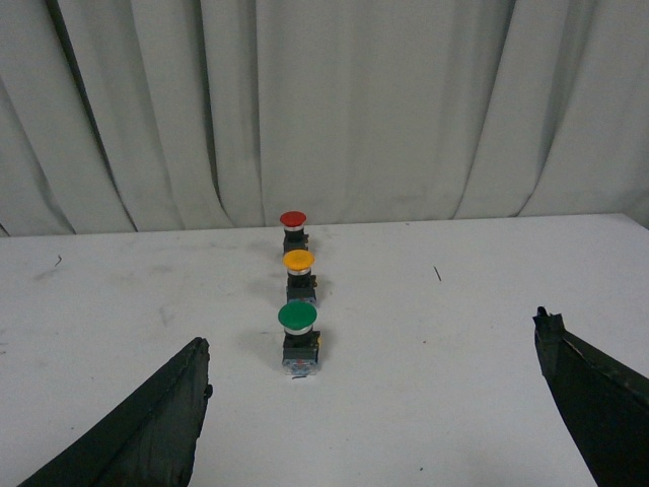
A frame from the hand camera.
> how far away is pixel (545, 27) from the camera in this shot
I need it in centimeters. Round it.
About 53 cm.
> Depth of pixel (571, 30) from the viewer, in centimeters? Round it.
Depth: 55 cm.
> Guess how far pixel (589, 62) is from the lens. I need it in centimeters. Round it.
It's roughly 55 cm from the lens.
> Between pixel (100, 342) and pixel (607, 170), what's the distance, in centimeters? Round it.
Straight line: 80 cm.
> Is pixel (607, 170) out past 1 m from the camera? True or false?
False
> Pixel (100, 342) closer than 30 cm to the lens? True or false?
False
